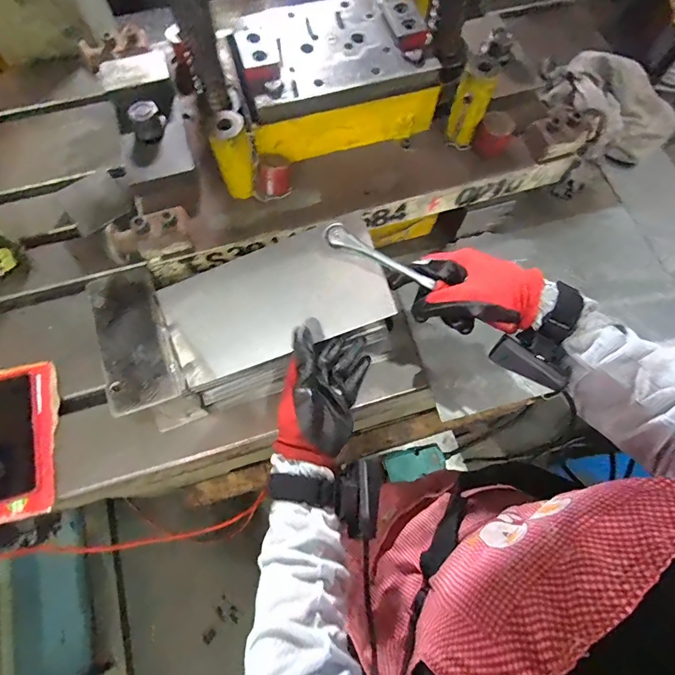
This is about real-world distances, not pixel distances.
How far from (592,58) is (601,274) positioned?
0.380 meters

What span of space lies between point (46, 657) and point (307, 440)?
1103 millimetres

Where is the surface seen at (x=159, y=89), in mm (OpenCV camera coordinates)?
(-229, -319, 514)

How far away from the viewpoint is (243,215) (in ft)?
1.658

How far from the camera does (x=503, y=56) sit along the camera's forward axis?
1.859 feet

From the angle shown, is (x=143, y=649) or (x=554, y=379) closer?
(x=554, y=379)

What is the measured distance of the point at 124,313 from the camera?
0.458m

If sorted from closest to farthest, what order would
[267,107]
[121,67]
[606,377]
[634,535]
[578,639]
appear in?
[578,639] < [634,535] < [606,377] < [267,107] < [121,67]

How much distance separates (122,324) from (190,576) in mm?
1278

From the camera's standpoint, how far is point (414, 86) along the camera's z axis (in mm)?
477

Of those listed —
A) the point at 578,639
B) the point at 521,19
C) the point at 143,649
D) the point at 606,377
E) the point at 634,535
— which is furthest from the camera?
the point at 143,649

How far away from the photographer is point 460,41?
526 millimetres

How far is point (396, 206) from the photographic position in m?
0.513

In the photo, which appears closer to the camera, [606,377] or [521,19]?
[606,377]

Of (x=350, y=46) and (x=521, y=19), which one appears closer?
(x=350, y=46)

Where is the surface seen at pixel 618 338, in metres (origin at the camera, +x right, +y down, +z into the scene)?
(0.256, 0.001, 0.364)

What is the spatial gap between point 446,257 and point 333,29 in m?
0.326

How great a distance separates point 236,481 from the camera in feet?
4.049

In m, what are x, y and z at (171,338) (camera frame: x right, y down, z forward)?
(-0.194, 0.001, 0.467)

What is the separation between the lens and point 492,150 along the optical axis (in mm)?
534

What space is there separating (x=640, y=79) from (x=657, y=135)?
10.0 centimetres

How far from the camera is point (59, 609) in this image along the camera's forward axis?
1049 millimetres

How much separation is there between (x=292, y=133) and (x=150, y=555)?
4.747 ft
